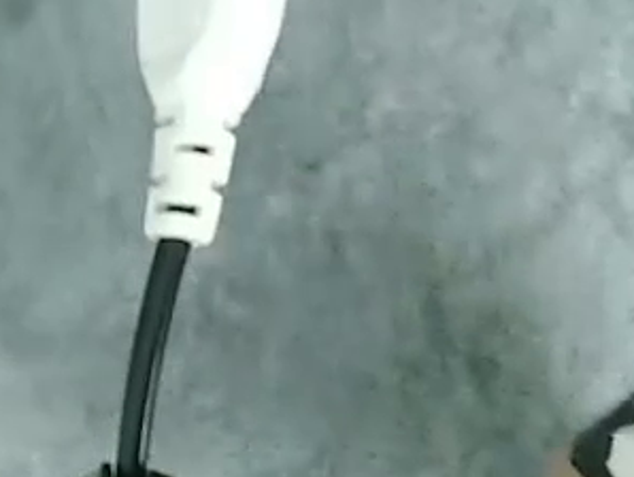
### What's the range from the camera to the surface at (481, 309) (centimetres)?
19 cm

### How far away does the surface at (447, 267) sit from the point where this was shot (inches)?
7 in

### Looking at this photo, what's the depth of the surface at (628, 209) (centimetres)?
19 cm

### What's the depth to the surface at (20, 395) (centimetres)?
18 cm

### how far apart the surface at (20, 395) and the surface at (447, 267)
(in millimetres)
85 mm

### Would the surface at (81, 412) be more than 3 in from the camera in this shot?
Yes

